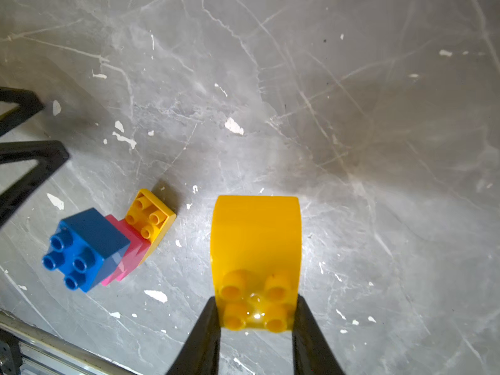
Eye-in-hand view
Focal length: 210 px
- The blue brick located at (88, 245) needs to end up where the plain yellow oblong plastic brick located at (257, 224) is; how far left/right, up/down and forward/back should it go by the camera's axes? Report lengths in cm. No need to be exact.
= 9 to the right, 2 up, 4 back
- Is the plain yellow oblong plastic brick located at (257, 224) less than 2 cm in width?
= No.
